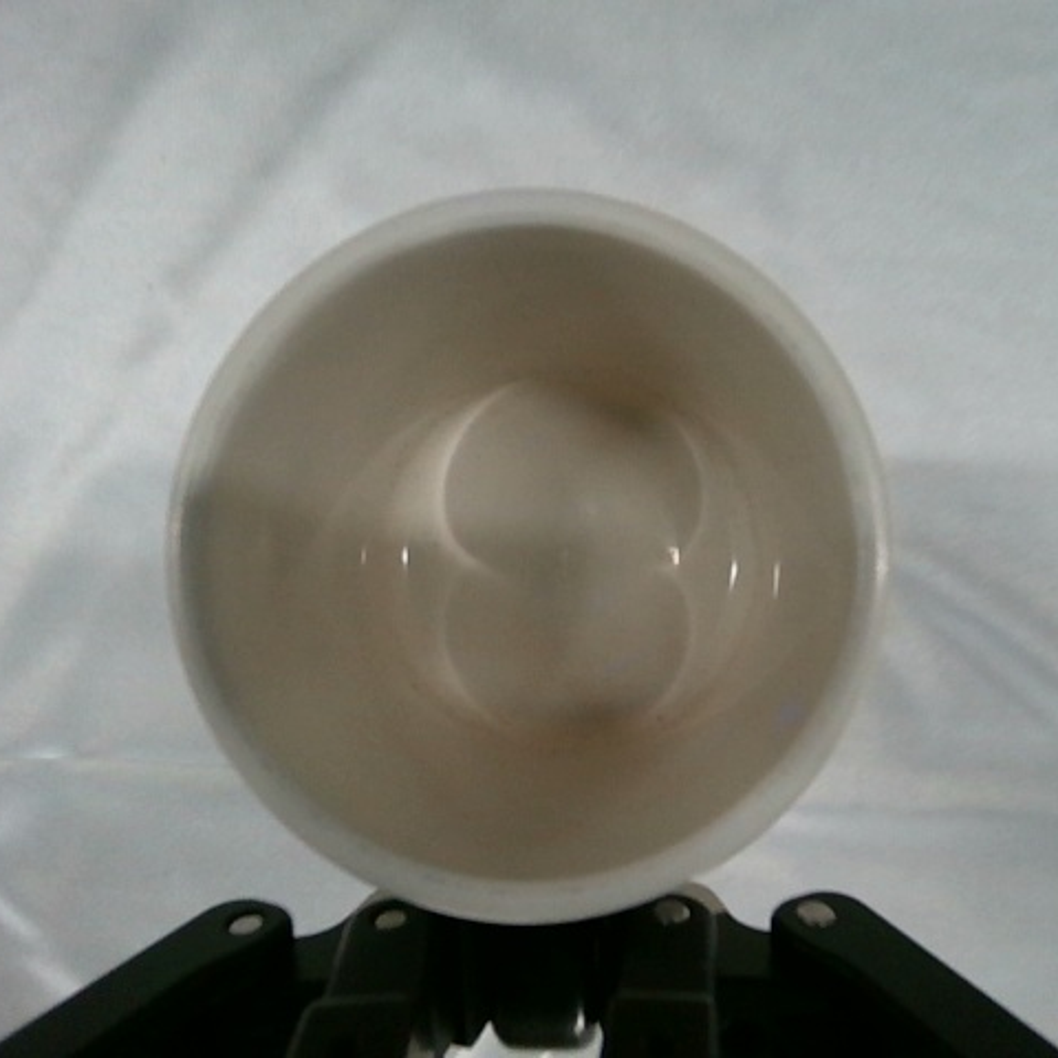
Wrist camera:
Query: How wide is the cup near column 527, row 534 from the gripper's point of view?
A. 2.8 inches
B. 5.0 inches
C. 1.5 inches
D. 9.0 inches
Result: B.
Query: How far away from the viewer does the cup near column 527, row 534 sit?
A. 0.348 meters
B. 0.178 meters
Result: B.
